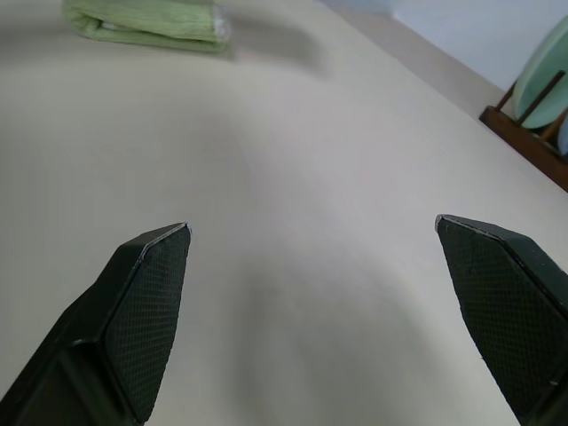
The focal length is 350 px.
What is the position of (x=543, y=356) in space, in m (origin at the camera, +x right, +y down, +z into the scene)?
(0.047, 0.026, 0.062)

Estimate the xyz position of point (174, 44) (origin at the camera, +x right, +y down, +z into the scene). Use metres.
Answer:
(-0.115, -0.183, 0.379)

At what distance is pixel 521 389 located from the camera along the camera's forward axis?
67 mm

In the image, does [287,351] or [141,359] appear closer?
[141,359]

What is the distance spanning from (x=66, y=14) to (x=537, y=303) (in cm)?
43.4

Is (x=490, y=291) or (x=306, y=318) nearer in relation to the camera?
(x=490, y=291)

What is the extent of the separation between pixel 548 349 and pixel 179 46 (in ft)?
1.357

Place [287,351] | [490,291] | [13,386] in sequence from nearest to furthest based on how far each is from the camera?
[13,386], [490,291], [287,351]

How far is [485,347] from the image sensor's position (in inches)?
3.09

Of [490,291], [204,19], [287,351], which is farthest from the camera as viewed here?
[204,19]

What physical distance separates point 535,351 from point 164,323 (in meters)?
0.075

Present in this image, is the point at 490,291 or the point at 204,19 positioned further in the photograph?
the point at 204,19

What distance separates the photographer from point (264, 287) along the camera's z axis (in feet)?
0.635

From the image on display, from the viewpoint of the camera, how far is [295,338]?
176 mm

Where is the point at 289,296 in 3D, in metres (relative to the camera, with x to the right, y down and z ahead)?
(0.006, 0.046, 0.193)

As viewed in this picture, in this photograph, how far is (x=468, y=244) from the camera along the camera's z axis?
0.283 ft

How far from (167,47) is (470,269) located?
15.56 inches

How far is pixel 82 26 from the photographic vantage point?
0.348 metres

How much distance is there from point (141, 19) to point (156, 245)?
35.9 cm

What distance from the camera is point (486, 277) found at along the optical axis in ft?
0.256

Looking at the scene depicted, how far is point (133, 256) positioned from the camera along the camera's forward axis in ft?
0.236

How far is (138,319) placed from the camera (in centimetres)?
6.8

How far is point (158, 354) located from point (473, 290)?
0.244 ft
